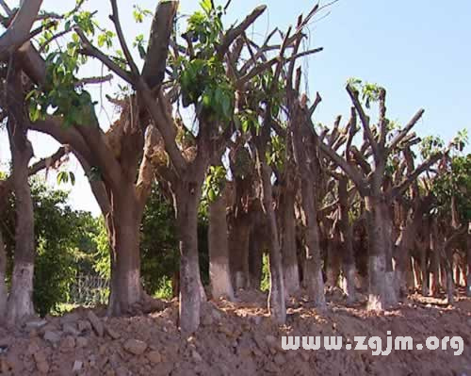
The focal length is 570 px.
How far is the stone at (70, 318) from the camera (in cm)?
800.8
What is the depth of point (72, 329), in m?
7.52
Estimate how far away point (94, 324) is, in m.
7.65
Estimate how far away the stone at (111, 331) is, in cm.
755.9
